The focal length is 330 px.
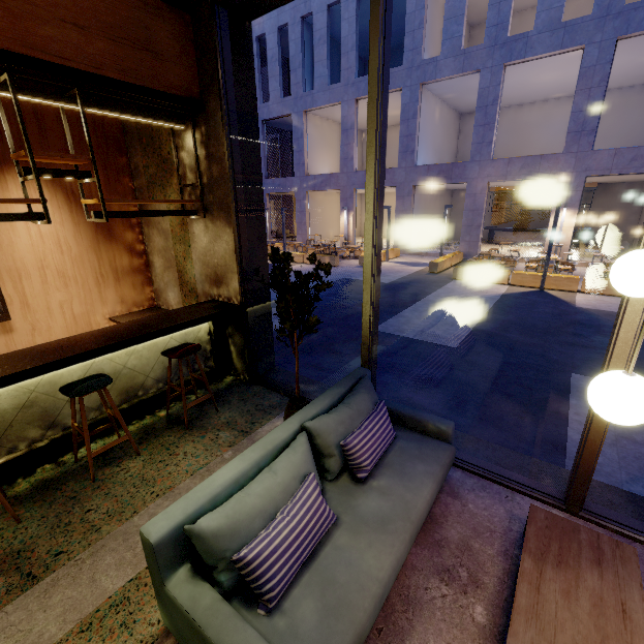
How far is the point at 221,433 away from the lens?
3.86 metres

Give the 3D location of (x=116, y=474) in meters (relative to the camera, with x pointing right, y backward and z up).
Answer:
(-2.05, -3.28, -1.52)

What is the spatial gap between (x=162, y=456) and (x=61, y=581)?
126 centimetres

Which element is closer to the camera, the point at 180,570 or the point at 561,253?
the point at 180,570

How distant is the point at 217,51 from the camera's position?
3675 mm

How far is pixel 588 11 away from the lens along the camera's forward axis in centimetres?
1881

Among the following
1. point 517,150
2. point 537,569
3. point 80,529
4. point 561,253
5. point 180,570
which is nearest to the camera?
point 180,570

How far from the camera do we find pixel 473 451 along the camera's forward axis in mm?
3527

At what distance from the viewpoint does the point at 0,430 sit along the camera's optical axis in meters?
3.17

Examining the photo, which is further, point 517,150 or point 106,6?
point 517,150

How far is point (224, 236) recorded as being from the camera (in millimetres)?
4445

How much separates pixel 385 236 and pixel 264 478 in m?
29.5

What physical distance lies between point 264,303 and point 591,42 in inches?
724

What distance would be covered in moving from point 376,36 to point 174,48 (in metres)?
2.42

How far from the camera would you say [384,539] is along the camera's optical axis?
2.12m

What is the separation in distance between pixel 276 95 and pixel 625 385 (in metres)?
27.4

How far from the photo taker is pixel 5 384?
276 centimetres

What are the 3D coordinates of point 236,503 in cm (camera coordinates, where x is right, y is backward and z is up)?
(-50, -194, -107)

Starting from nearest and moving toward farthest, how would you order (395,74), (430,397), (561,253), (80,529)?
(80,529) → (430,397) → (561,253) → (395,74)

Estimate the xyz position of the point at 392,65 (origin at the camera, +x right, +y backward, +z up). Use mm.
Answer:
(5400, -25522, 19692)

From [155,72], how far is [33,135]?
220 centimetres

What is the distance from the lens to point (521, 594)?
193cm

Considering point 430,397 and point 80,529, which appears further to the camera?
point 430,397
